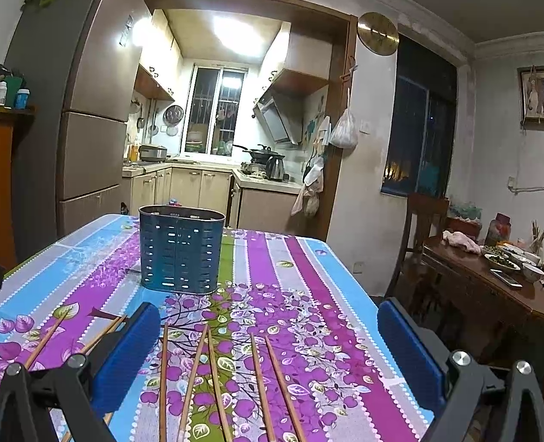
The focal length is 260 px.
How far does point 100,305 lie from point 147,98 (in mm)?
3472

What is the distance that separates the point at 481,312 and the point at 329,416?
86.4 cm

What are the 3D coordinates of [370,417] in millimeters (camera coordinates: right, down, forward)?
(118, 230, 230)

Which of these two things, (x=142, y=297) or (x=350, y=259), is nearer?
(x=142, y=297)

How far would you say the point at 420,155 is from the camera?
1.86 metres

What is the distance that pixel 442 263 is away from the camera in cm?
92.2

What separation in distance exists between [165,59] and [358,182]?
2404mm

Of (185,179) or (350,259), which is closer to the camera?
(350,259)

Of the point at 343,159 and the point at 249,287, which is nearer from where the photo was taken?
the point at 249,287

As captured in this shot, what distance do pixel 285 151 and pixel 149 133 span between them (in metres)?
1.94

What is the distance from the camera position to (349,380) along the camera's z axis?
293 millimetres

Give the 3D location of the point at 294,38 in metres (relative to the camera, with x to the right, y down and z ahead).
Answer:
(0.170, -1.381, 1.638)

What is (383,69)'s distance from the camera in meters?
1.53

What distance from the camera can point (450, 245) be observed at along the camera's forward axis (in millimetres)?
1106

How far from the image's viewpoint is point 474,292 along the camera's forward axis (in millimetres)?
729

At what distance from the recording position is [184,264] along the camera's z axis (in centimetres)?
43.1

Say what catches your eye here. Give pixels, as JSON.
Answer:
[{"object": "dark wooden table", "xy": [525, 290]}]

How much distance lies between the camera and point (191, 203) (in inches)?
128.29
